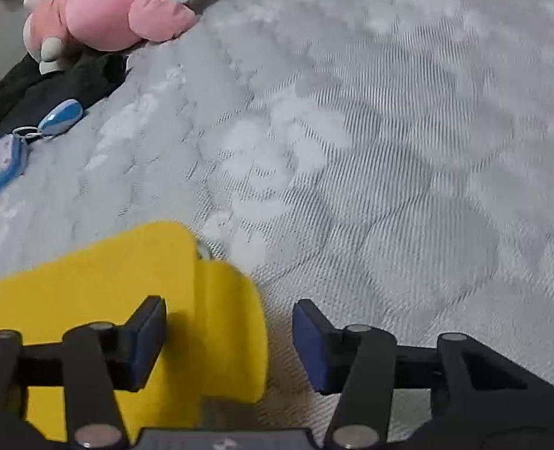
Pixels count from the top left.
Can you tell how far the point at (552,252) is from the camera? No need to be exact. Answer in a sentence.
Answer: The photo places the point at (552,252) at a depth of 0.17 metres.
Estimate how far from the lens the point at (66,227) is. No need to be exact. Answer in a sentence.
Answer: The range from the camera to the point at (66,227) is 0.39 metres.
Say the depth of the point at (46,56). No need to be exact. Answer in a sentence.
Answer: Seen from the camera, the point at (46,56) lies at a depth of 0.80 metres.
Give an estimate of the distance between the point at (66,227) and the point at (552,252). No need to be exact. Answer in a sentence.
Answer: Between the point at (66,227) and the point at (552,252), the distance is 0.39 metres.
